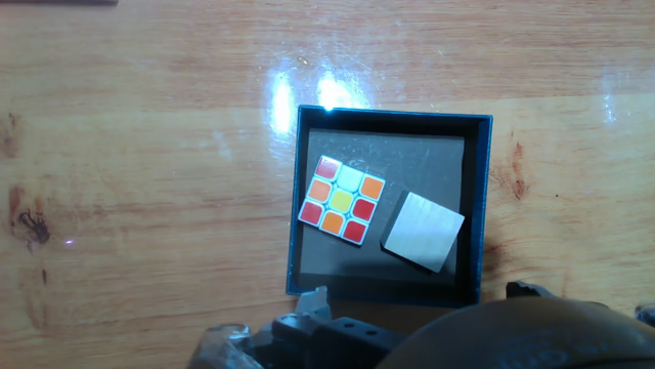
Q1. What depth would a depth sensor at the camera report for the point at [305, 100]? Reply in plain English.
A1. In this image, the depth of the point at [305, 100] is roughly 42.6 cm.

Q2. what is distance of the point at [582, 154] to the camera
Reply in plain English.
A2. In this image, the depth of the point at [582, 154] is roughly 42.5 cm.

Q3. If I'm looking through this camera, how far away is the point at [199, 83]? Reply in plain English.
A3. The camera sees the point at [199, 83] at a depth of 42.5 cm.

